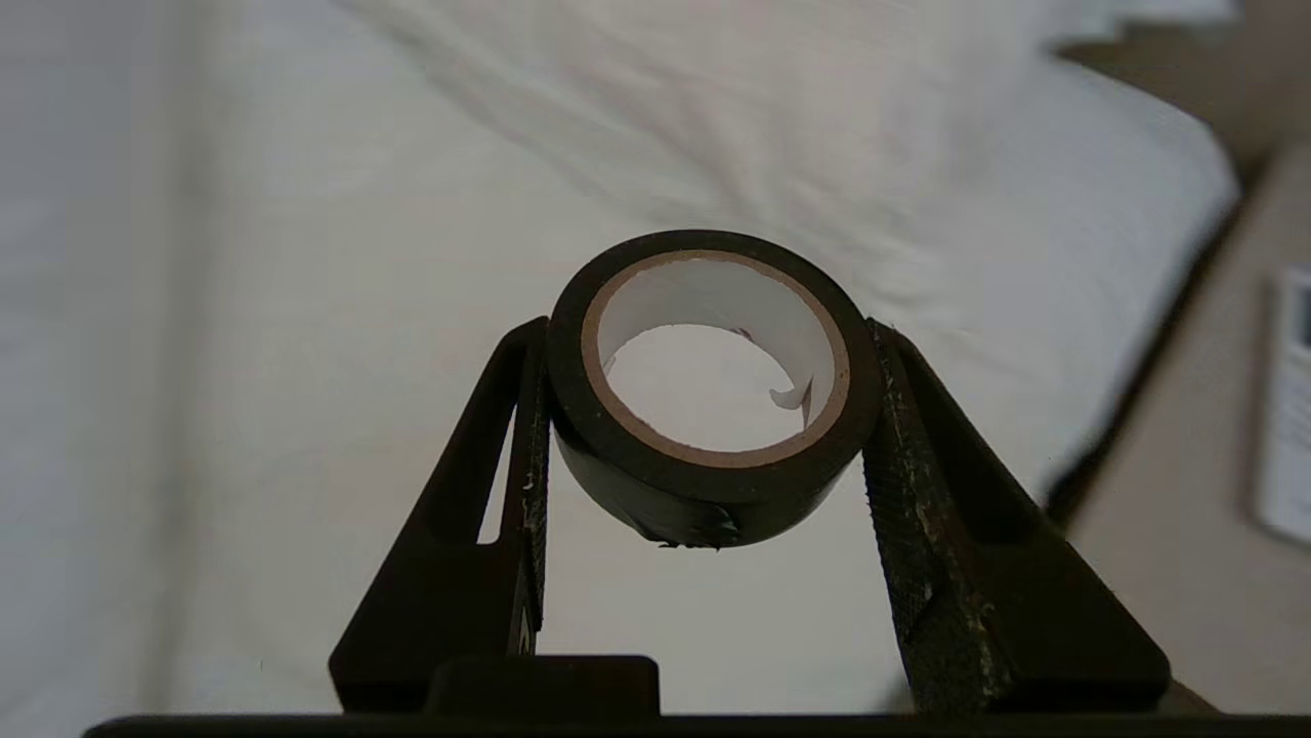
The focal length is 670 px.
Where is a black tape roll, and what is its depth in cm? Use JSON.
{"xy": [707, 496], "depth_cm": 9.0}
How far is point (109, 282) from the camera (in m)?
0.297
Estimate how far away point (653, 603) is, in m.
0.331
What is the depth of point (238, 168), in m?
0.415
